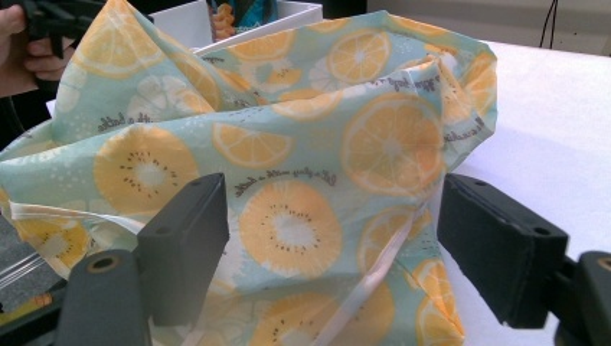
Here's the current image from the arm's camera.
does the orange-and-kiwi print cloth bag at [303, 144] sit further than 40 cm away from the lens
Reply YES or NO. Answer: NO.
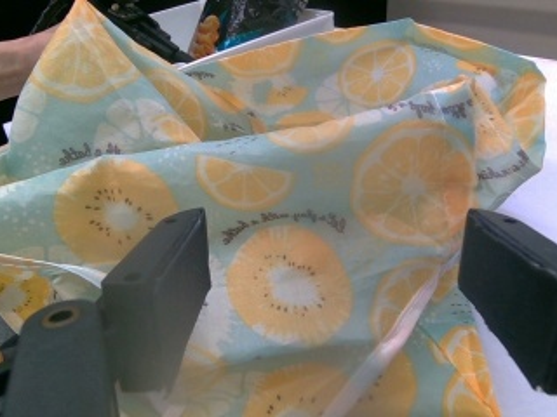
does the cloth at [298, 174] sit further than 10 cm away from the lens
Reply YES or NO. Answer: YES.
